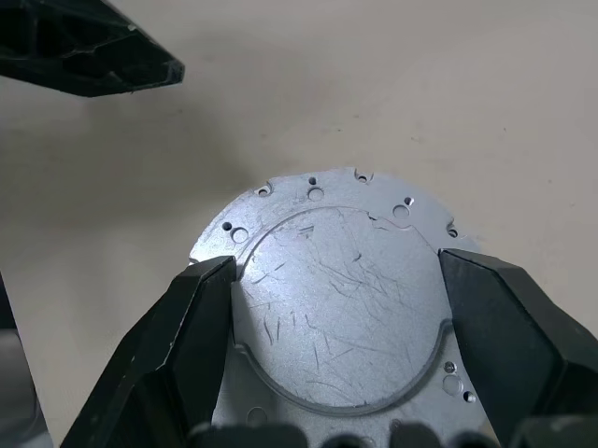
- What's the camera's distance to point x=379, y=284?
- 94 mm
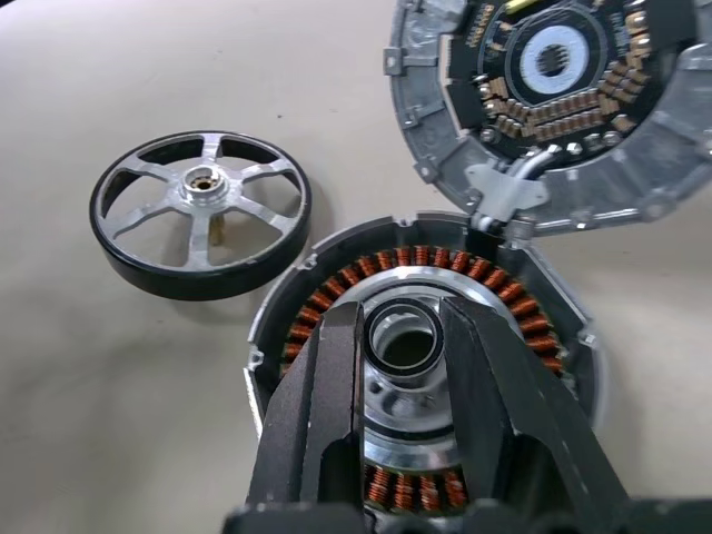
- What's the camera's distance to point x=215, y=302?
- 182 mm
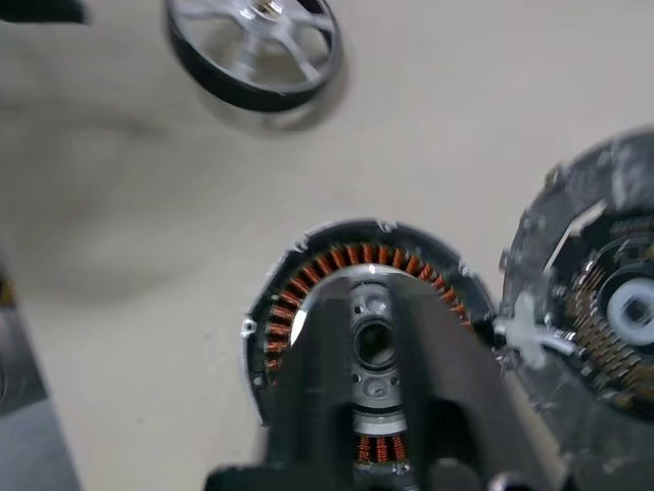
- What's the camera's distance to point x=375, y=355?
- 112 mm
